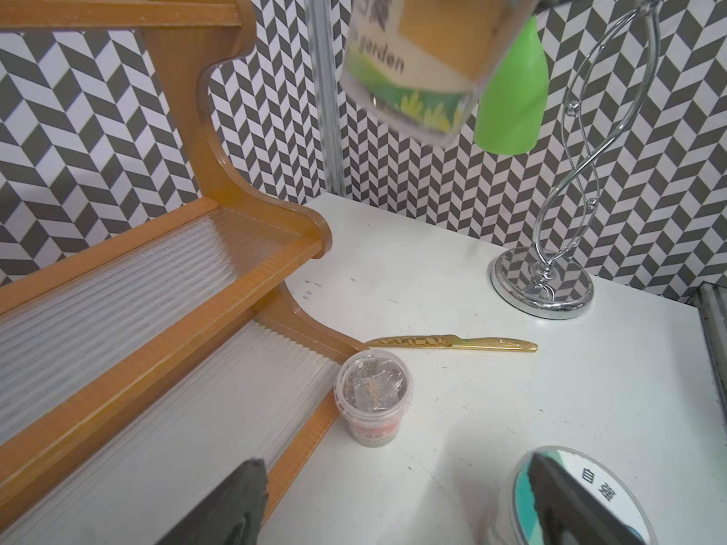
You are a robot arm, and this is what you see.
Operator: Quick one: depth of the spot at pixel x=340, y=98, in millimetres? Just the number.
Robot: 629
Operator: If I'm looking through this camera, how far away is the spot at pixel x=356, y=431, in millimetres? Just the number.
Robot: 269
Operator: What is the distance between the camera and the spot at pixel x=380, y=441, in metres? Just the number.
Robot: 0.277
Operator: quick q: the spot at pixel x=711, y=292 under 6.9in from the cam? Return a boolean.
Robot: False
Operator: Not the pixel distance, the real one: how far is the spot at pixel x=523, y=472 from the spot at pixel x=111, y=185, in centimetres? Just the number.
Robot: 53.4
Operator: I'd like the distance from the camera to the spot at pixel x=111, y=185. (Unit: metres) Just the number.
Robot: 0.414
